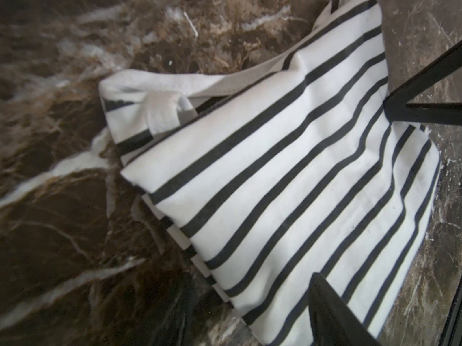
* **end-effector offset to the striped cloth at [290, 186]:** Right by 2.3 cm, up by 3.0 cm, forward by 3.6 cm.
